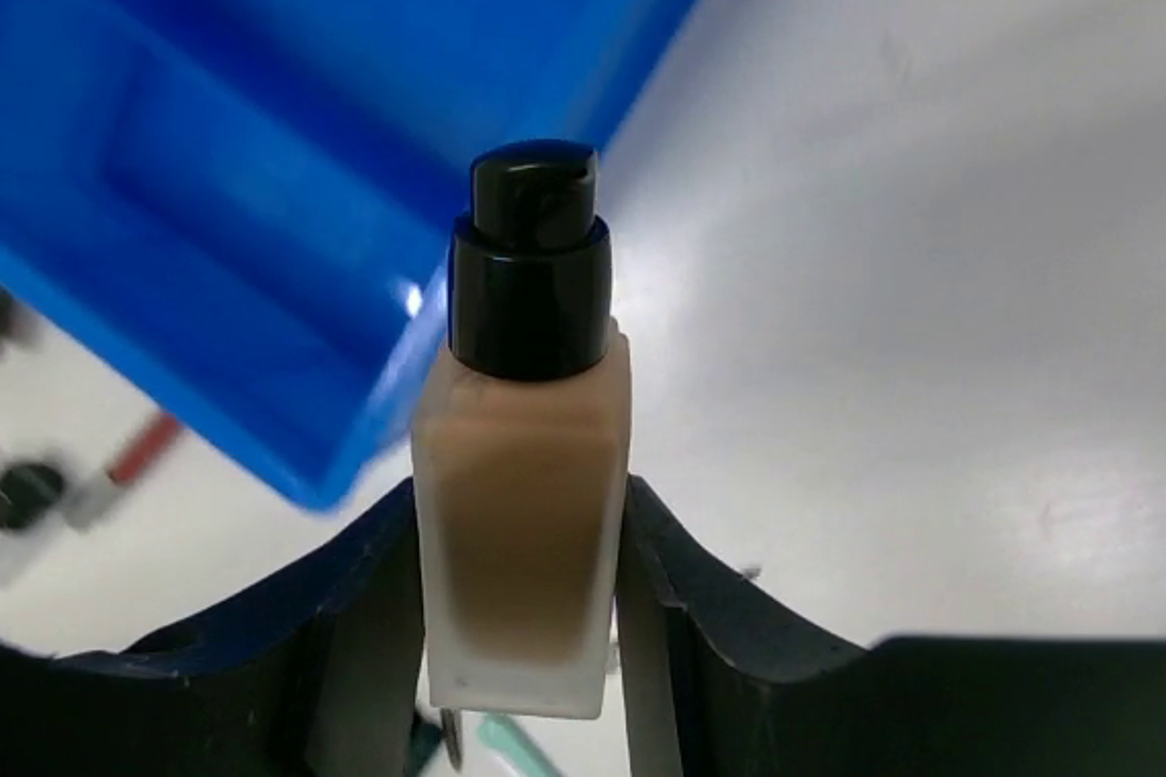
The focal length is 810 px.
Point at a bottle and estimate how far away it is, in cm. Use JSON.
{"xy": [524, 412], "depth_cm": 10.7}
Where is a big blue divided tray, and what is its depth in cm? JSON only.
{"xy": [197, 125], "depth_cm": 32.0}
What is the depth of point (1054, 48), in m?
0.240
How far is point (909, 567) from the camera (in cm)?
28.5
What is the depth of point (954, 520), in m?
0.277
